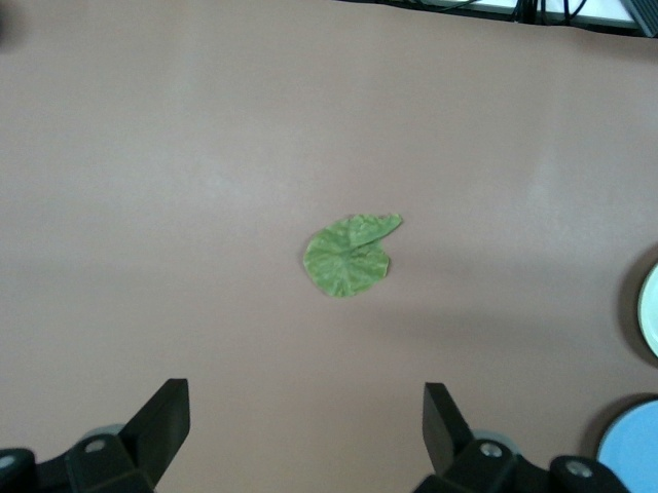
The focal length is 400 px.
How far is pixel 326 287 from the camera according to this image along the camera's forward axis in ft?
1.86

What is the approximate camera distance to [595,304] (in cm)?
56.4

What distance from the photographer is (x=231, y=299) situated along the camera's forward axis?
57.3 cm

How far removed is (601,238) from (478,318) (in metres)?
0.21

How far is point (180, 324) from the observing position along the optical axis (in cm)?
57.7

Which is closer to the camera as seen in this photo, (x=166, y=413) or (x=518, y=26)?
(x=166, y=413)

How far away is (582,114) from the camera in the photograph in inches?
21.49

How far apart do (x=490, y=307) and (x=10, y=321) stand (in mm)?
701

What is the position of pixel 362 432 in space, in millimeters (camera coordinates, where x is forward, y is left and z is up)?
(583, -44, -268)

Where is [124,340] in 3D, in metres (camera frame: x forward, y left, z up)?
(0.581, 0.304, -0.131)

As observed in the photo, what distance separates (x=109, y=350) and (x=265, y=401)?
242 millimetres

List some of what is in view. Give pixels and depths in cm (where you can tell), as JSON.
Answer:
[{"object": "lettuce", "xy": [350, 258], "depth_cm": 56.2}, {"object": "mint plate", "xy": [650, 309]}]

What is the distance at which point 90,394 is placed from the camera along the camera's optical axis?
0.59 metres

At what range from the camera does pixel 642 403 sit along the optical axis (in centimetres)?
57.0

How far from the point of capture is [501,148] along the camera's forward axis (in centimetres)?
55.1

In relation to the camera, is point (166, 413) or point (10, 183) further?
point (10, 183)

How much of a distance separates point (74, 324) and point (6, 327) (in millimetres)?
102

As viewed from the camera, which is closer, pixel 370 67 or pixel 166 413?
pixel 166 413
